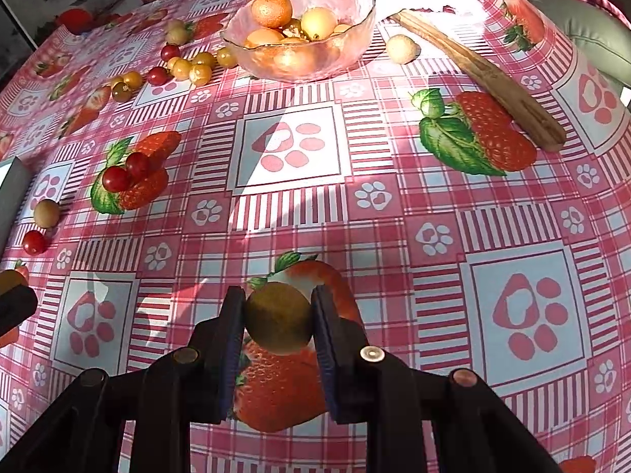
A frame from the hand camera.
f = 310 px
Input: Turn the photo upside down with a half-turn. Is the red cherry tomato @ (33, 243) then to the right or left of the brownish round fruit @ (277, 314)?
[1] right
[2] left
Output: 1
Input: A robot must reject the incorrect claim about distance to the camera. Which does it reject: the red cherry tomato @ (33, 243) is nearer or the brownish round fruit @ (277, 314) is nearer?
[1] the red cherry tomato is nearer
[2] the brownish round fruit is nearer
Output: 1
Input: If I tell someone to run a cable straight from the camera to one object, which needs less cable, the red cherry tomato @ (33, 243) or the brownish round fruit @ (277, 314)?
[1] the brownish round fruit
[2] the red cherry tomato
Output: 1
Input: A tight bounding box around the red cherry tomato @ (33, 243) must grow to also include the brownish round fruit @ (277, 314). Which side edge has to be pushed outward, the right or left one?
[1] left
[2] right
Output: 2
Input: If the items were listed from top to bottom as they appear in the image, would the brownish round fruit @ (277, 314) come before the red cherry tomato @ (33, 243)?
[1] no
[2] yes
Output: 1
